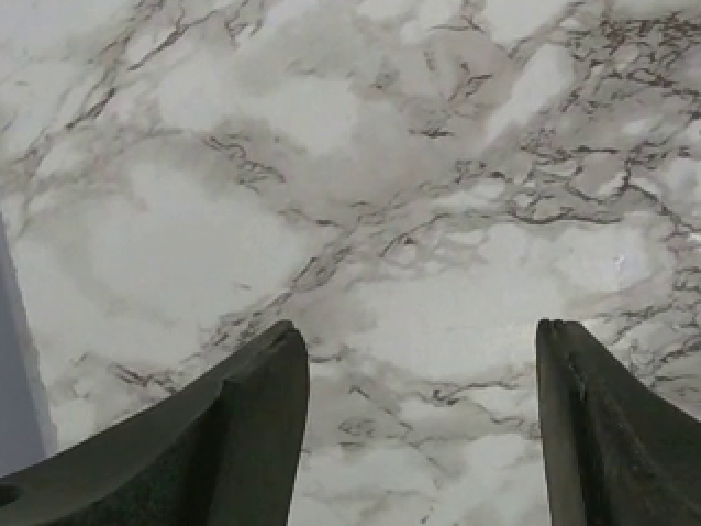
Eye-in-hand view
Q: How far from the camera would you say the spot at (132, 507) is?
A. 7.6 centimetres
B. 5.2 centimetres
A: A
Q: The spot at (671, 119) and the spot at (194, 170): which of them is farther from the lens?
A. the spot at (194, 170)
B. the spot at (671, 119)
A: A
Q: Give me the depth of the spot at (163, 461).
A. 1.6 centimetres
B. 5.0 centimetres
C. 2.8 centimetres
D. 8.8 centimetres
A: D
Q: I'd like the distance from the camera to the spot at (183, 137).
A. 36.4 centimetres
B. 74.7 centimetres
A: A
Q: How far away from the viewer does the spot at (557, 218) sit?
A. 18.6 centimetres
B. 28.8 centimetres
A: B
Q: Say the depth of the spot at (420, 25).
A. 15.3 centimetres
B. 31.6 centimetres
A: B
